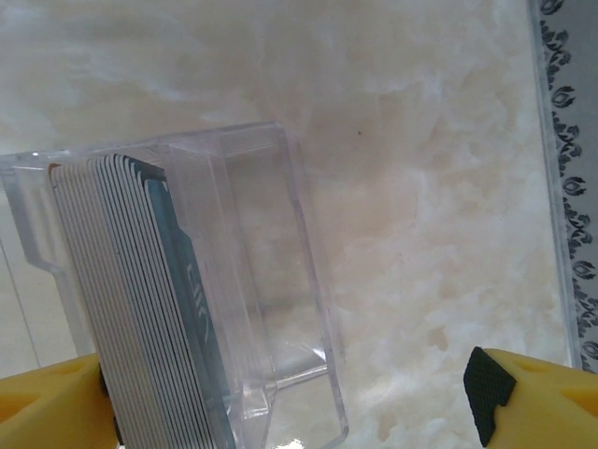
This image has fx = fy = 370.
distance camera to the spot at (568, 104) (cm)	23.7
closer to viewer the spot at (517, 230) vs the credit cards near (141, 299)	credit cards near (141, 299)
the spot at (434, 218) depth value (cm)	17.6
depth excess of the spot at (571, 296) over the spot at (329, 79) (cm)	10.7
the spot at (501, 103) camera depth (cm)	18.3
